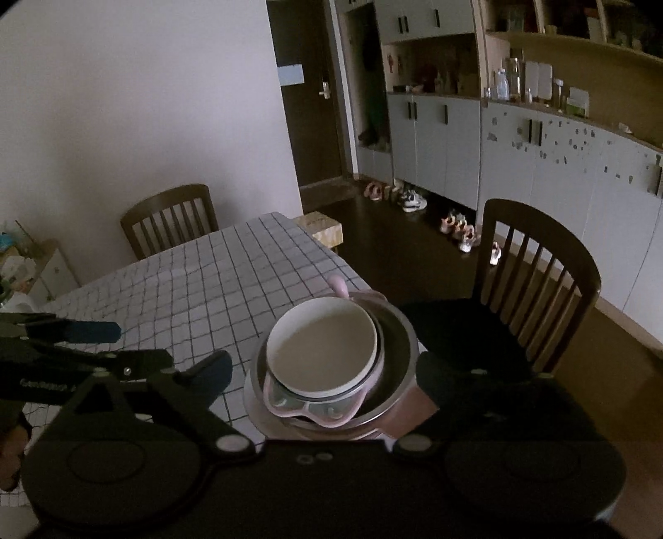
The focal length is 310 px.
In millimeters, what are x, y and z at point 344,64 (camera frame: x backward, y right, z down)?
(-2634, 204, -2242)

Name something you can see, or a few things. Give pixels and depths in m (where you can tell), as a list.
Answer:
- cream bowl (321, 353)
- white checked cloth (199, 282): 0.642 m
- metal bowl (398, 344): 0.310 m
- dark wooden chair (535, 282)
- pink handled bowl (327, 409): 0.256 m
- pinkish plate (281, 410): 0.264 m

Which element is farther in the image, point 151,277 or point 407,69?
point 407,69

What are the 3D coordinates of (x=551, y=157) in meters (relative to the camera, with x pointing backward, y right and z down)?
(-1.294, 1.280, -0.698)

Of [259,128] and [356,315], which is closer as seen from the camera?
[356,315]

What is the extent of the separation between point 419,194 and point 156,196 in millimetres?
2169

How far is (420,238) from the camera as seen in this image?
2197 millimetres

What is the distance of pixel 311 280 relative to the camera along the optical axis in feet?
1.95

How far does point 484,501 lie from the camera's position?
36 mm

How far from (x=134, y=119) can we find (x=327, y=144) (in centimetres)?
247.9

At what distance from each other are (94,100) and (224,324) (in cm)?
130.8

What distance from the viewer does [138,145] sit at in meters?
1.14

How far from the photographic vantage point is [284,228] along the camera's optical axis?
0.79m

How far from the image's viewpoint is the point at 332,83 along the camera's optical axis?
9.338 feet

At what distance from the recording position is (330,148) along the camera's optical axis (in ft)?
10.73

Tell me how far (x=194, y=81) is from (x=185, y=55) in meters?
0.15

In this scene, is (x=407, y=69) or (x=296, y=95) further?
(x=296, y=95)

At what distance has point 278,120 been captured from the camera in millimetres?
1385
